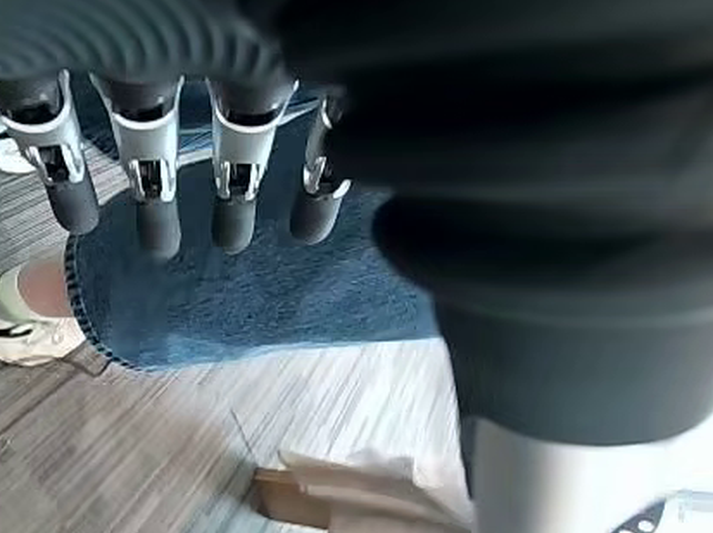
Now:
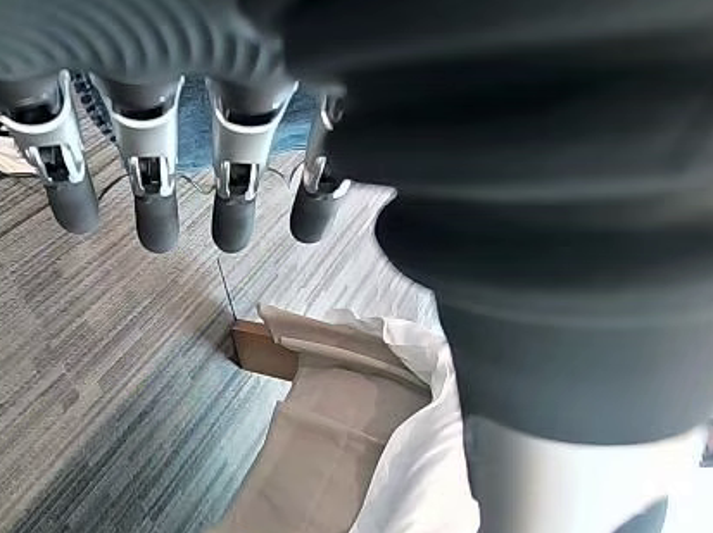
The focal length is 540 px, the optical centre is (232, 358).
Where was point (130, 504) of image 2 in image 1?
out of view
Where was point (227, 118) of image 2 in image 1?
on the gripper
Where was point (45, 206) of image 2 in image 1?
[57, 388]
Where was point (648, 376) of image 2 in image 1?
on the gripper
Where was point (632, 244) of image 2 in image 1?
on the gripper
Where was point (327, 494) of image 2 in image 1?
out of view
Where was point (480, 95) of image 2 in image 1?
on the gripper
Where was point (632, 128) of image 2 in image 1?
on the gripper
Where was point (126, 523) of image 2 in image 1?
out of view
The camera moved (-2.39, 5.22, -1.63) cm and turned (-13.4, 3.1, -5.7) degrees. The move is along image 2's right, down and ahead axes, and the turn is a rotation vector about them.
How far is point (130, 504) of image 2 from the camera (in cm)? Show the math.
In image 1: out of view, so can't triangulate
Depth by eye: about 106.0 cm
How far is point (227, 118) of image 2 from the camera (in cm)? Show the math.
In image 1: it moves with the camera, so can't triangulate
Depth by eye: about 13.2 cm
